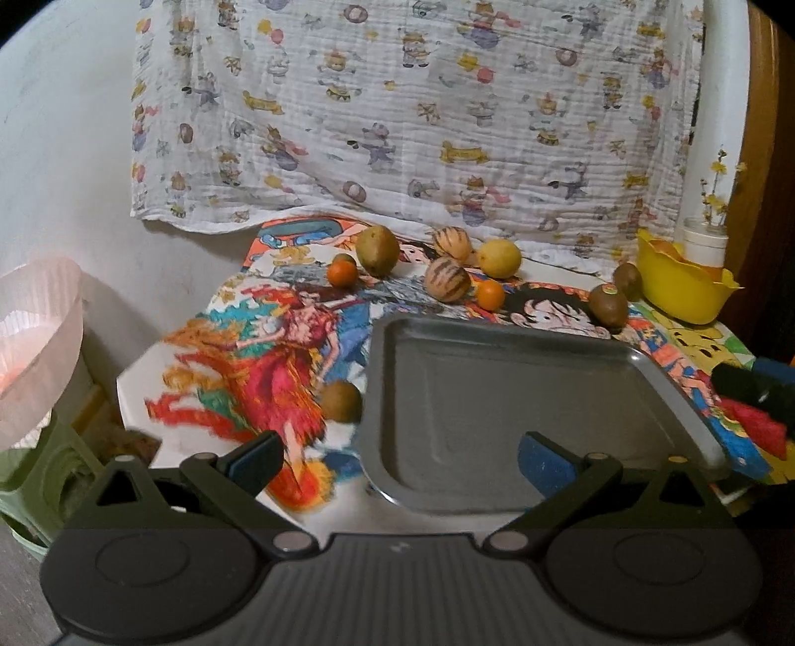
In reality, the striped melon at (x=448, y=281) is 4.9 cm wide.
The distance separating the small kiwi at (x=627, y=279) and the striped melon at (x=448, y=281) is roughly 33.1 cm.
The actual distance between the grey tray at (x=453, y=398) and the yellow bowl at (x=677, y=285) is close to 44.0 cm.
